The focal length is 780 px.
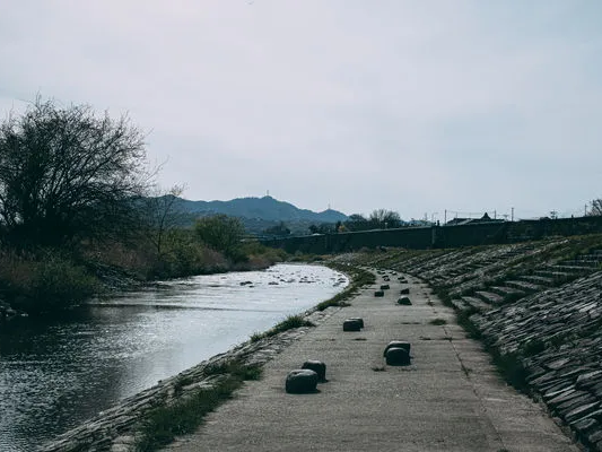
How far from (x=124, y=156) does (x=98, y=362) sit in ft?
90.8

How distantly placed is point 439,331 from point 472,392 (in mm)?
7051

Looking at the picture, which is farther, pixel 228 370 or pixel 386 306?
pixel 386 306

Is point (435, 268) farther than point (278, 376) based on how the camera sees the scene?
Yes

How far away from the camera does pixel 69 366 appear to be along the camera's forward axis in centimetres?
1599

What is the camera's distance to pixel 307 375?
9.77 meters

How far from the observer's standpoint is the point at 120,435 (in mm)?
7905

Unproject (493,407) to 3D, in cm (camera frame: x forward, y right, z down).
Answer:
(863, 214, 202)

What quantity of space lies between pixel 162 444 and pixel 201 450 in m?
0.47

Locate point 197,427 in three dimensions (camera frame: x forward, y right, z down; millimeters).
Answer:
(7809, -1044, 2026)

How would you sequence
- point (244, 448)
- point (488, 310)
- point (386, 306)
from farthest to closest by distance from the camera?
point (386, 306) > point (488, 310) > point (244, 448)

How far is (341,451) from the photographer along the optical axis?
22.1ft

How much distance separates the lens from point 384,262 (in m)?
70.8

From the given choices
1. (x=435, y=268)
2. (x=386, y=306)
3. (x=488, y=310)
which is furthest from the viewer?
(x=435, y=268)

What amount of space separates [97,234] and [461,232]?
137 feet

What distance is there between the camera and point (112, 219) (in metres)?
42.9

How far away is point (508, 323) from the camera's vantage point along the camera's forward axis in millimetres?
15305

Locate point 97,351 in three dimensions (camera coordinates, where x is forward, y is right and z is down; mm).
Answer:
(18158, -4749, 2942)

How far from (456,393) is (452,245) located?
67266 mm

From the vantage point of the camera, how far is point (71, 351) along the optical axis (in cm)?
1814

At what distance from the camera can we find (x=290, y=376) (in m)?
9.87

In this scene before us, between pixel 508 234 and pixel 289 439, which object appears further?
pixel 508 234

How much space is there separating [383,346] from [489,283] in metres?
11.3
